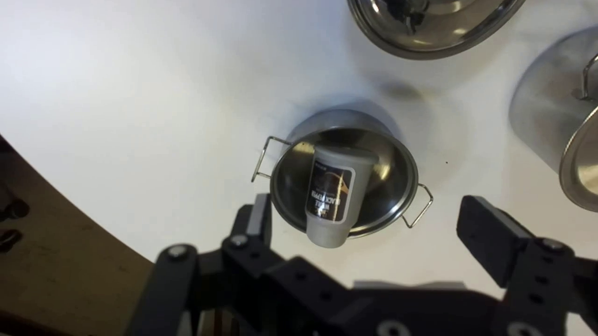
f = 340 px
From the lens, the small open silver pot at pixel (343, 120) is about 22.0 centimetres away.
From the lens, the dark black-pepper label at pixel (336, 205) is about 22.6 centimetres away.
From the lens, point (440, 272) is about 35.0 centimetres away.
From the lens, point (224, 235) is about 31.5 centimetres away.
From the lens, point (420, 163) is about 26.6 centimetres away.
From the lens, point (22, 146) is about 25.8 centimetres away.
